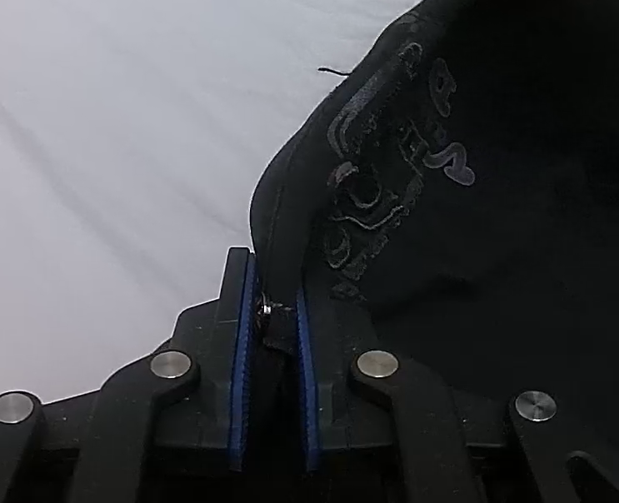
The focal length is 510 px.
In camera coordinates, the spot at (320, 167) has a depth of 129 mm.
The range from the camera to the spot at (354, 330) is 97 mm.
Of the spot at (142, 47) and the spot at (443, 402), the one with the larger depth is the spot at (142, 47).
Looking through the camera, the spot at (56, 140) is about 252 mm away.
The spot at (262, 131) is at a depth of 247 mm.
